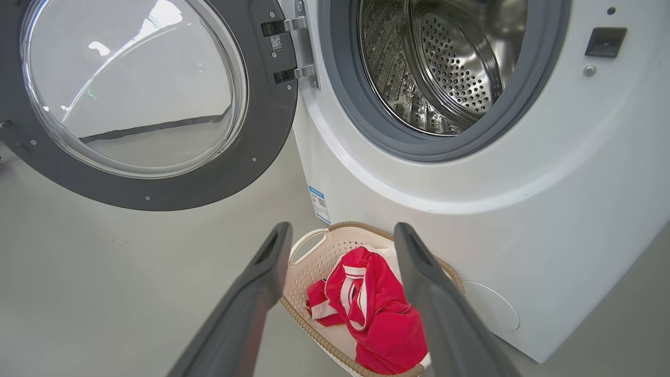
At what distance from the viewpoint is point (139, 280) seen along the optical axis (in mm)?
692

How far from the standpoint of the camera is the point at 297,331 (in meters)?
0.528

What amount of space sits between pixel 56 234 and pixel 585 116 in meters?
1.454

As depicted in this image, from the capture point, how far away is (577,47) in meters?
0.217

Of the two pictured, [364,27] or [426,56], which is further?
[426,56]

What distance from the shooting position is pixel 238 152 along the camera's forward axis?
0.504m

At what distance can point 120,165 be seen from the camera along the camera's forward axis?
1.317 ft

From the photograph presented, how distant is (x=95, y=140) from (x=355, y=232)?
48.6 cm

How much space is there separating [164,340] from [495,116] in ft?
2.426

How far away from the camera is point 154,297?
25.09 inches

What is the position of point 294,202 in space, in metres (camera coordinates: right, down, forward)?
(-0.147, 0.051, 0.887)

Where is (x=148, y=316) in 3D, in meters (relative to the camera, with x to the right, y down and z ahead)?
(-0.451, 0.307, 0.592)

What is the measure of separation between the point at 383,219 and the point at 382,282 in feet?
0.412

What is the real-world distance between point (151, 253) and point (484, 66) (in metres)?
1.058

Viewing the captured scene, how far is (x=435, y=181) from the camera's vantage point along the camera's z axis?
409 millimetres

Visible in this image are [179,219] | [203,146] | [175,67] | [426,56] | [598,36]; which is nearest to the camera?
[598,36]

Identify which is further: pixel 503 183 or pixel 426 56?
pixel 426 56

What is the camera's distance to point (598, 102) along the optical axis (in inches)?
8.74

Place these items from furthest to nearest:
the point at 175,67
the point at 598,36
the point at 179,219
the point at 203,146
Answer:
the point at 179,219, the point at 203,146, the point at 175,67, the point at 598,36

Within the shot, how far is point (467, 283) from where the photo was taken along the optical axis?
0.436 meters

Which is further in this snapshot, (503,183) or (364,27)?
(364,27)

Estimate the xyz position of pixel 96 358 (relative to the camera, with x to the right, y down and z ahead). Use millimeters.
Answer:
(-526, 372, 523)

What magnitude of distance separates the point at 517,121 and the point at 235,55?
41.7 centimetres
